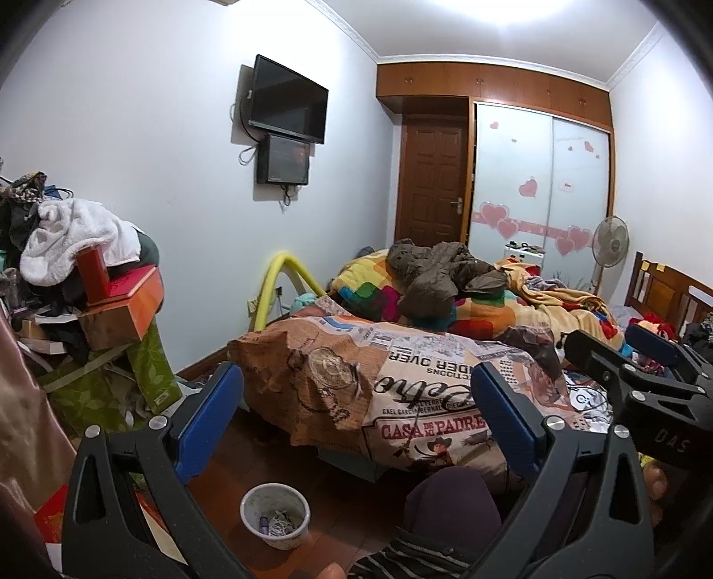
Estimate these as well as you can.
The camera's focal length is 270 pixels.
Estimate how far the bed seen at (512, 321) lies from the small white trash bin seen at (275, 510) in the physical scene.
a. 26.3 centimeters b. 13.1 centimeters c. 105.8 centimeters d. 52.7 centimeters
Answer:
c. 105.8 centimeters
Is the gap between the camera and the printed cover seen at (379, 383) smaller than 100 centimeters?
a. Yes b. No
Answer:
a. Yes
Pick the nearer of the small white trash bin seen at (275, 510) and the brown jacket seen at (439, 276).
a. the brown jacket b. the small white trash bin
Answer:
b. the small white trash bin
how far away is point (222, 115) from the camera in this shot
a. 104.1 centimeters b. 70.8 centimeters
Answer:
a. 104.1 centimeters
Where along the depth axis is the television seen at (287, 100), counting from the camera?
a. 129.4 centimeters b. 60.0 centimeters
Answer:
a. 129.4 centimeters
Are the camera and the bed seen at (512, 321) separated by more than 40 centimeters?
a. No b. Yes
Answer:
b. Yes
